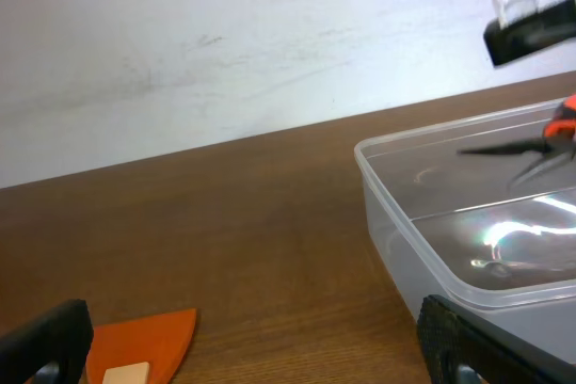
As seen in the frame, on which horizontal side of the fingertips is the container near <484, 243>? right
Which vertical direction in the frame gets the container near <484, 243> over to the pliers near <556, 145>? up
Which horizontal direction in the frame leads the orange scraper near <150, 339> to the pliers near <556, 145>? right
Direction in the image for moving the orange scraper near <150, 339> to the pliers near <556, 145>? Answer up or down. up
